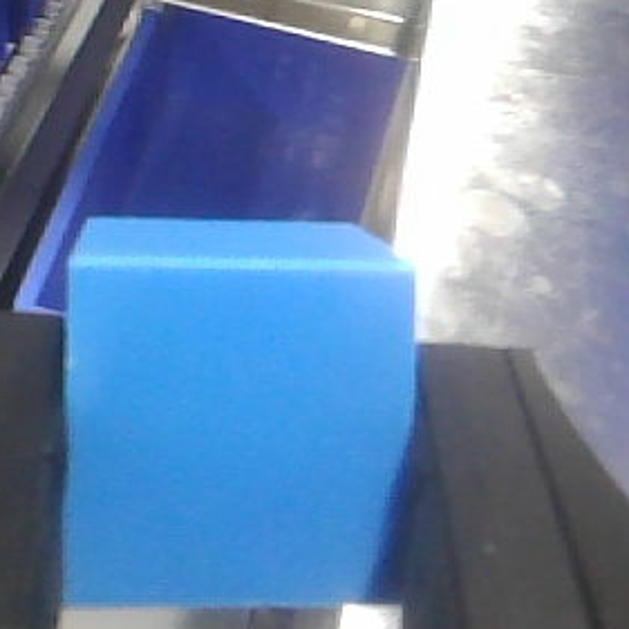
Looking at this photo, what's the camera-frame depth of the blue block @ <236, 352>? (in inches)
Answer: roughly 4.0 inches
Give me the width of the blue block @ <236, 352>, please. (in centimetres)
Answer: roughly 3.2 centimetres
